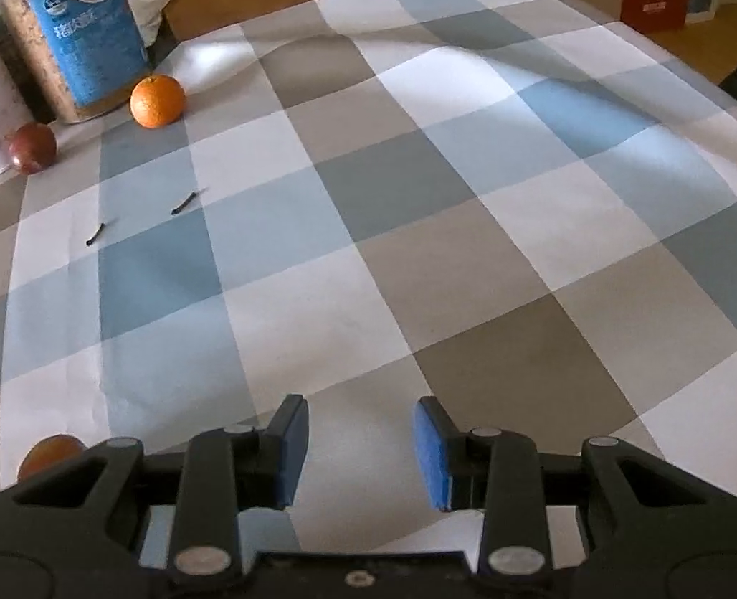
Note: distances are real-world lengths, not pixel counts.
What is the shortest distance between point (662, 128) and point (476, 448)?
0.823 feet

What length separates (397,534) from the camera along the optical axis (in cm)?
16.4

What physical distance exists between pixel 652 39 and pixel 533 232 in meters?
1.987

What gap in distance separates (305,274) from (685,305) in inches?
6.55

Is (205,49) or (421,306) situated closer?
(421,306)

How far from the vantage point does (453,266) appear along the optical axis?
22.8 cm

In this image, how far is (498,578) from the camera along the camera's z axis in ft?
0.176

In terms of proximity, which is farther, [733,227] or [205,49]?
[205,49]

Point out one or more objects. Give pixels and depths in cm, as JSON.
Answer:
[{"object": "red fruit", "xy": [32, 148], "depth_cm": 30.6}]

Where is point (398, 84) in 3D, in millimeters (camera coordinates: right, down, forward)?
(19, -134, 316)

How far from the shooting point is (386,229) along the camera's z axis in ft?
0.805

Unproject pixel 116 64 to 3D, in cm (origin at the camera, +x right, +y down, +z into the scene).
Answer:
(-18.5, -17.1, 33.4)

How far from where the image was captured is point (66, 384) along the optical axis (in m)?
0.215

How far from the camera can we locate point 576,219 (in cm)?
23.4

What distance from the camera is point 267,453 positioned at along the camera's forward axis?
96mm

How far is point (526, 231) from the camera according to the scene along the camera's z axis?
23.4cm

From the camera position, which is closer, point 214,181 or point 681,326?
point 681,326

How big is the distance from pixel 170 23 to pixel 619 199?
15.64 inches
